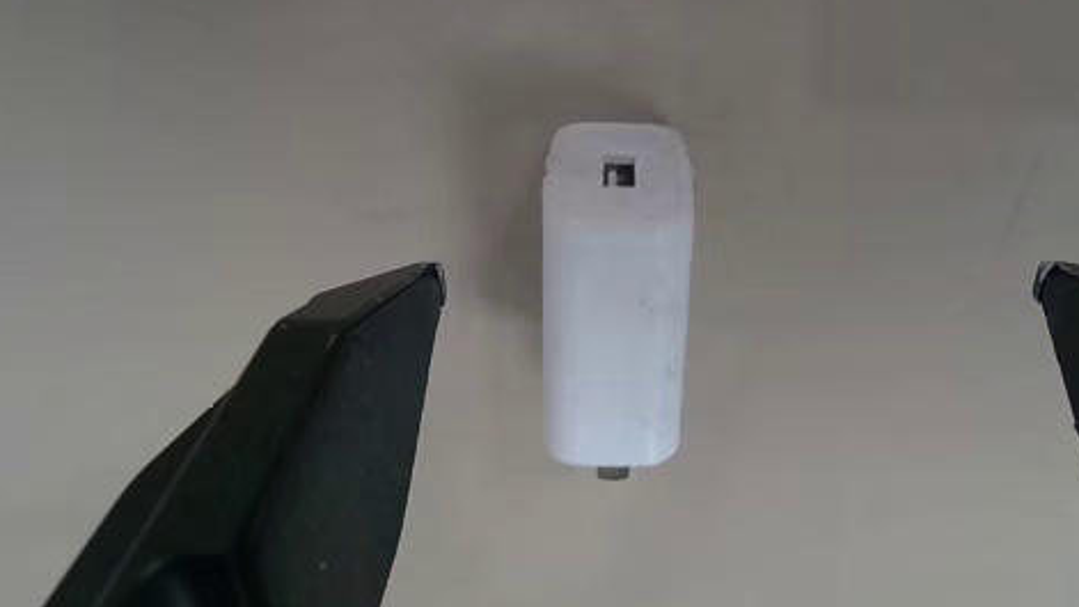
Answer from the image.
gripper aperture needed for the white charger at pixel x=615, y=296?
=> about 2.1 cm
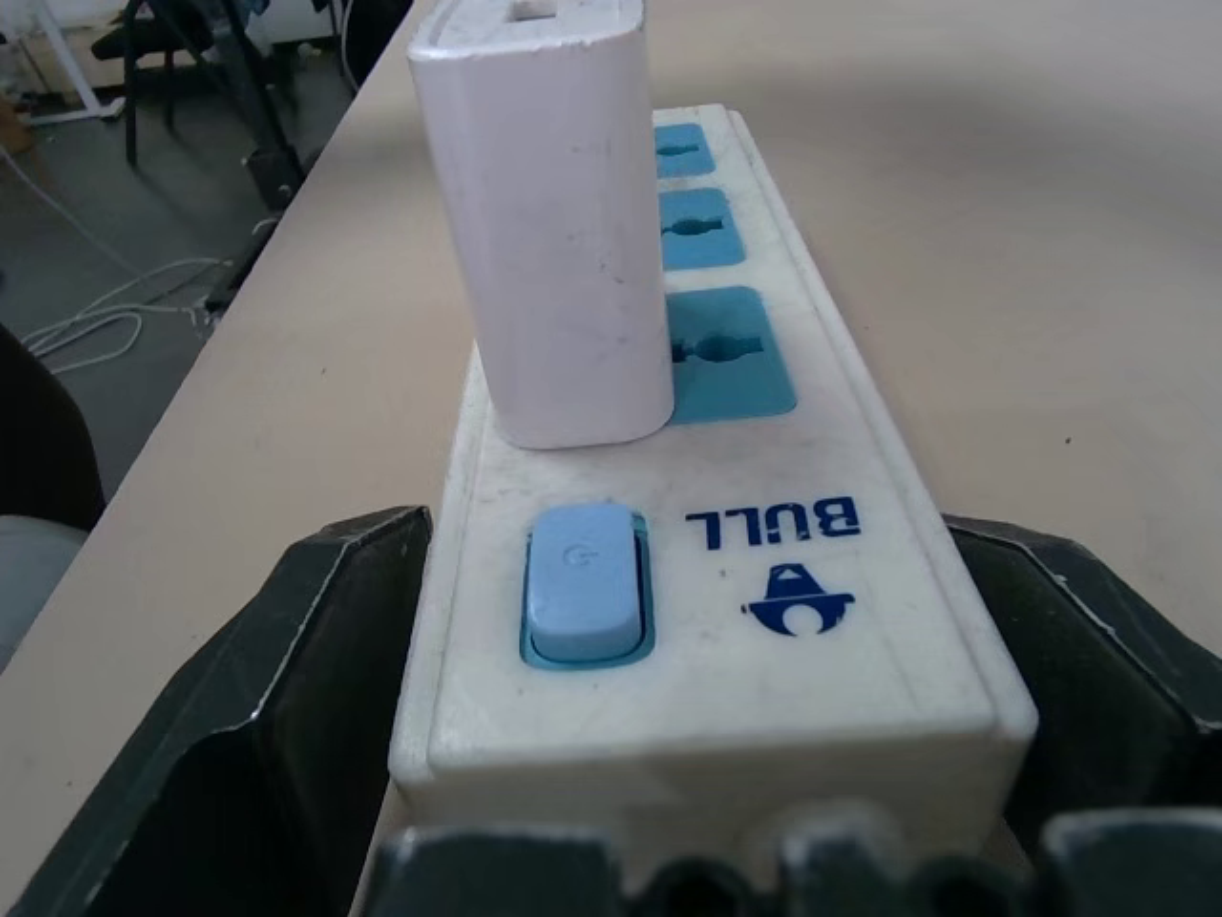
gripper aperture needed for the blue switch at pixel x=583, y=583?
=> about 1.1 cm
